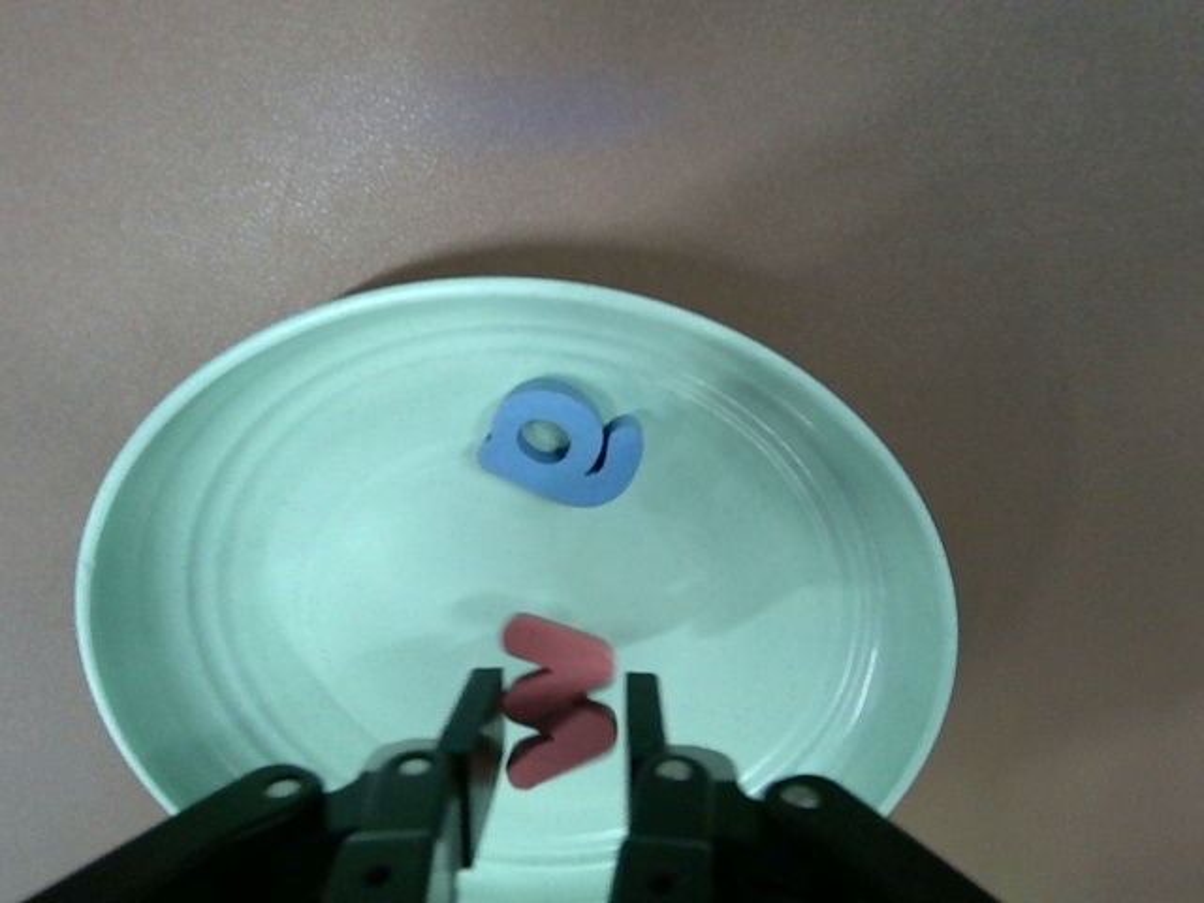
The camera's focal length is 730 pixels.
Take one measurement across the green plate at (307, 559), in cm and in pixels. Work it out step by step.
Real size ~ 17.8 cm
Edge pixels: (83, 544), (939, 544)
Apparent size = 939 - 83 = 856 px
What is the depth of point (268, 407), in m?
0.154
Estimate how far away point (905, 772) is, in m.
0.177
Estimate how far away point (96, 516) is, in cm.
14.7
